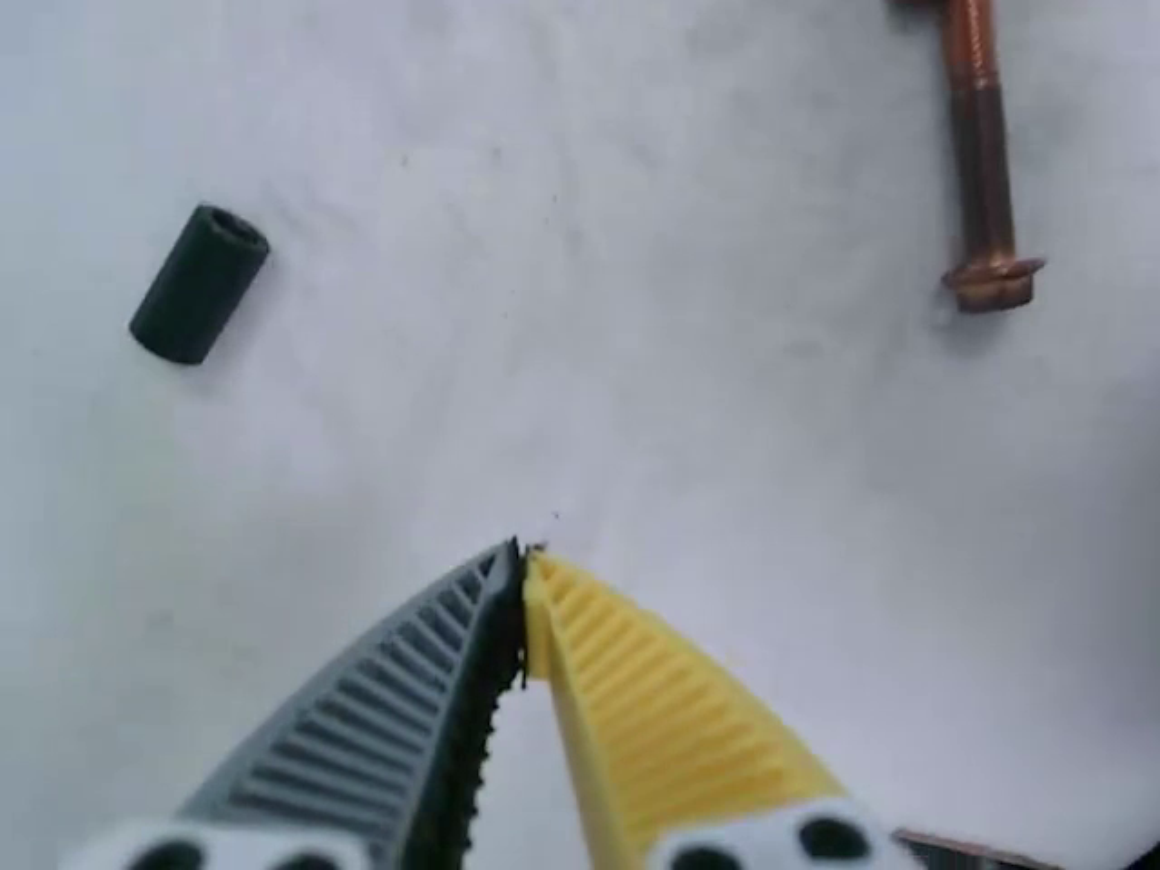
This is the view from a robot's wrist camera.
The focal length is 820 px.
The longest measurement of the black sleeve near (196,285) is around 4.2 centimetres.
The distance of the copper bolt near (977,154) from the white table near (599,361) is about 9.8 centimetres.
The distance between the lens and the copper bolt near (977,154) is 18.2 centimetres.
